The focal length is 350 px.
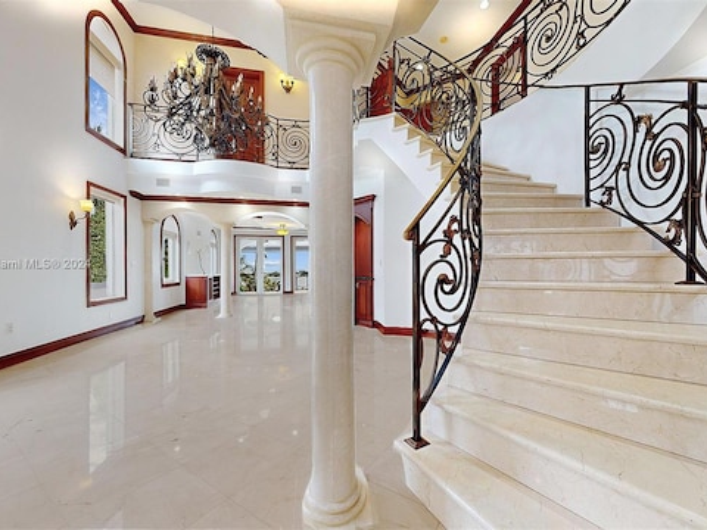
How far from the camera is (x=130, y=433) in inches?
96.2

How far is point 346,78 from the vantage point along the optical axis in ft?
5.23

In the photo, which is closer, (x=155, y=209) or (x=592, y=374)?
(x=592, y=374)

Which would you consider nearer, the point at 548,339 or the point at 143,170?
the point at 548,339

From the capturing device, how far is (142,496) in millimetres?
1788

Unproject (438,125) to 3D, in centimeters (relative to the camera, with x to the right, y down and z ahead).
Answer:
(114, -185, 463)

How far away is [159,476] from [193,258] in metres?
9.31

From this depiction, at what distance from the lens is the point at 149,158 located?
270 inches

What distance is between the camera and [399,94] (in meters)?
5.73

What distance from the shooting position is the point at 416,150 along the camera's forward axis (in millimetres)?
3981

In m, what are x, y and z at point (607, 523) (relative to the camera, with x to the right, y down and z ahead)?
(0.86, 0.87, 1.14)

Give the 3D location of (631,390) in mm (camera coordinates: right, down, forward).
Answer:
(1121, 505, 1355)

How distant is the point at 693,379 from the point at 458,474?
1066mm

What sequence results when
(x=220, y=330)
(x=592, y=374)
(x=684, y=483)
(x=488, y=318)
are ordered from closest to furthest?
1. (x=684, y=483)
2. (x=592, y=374)
3. (x=488, y=318)
4. (x=220, y=330)

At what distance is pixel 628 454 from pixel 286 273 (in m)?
13.8

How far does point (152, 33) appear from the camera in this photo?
7.58 m

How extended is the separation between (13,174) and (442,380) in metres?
5.15

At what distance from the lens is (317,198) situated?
157 cm

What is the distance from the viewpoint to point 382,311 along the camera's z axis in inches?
235

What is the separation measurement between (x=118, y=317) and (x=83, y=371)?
9.01ft

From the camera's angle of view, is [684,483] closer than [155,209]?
Yes

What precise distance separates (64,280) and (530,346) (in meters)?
5.82

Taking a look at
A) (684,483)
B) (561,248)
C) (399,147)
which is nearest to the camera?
(684,483)
